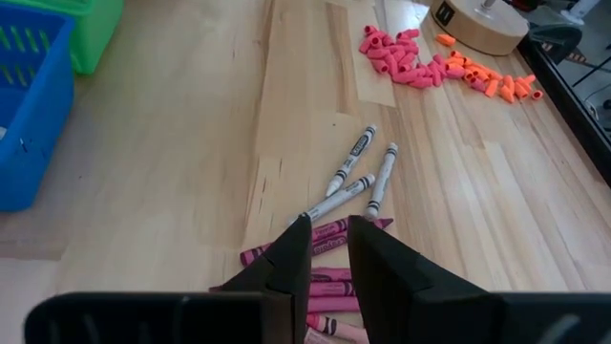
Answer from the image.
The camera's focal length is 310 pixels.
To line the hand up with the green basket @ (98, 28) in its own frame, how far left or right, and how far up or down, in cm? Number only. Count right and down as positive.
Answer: [-15.4, -7.6]
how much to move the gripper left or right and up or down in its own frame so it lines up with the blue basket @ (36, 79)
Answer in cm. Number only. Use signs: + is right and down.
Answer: [-14.1, -4.7]
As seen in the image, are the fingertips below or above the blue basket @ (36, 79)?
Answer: below
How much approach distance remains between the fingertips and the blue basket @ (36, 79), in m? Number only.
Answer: 0.060
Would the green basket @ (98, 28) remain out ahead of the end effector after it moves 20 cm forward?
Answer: no
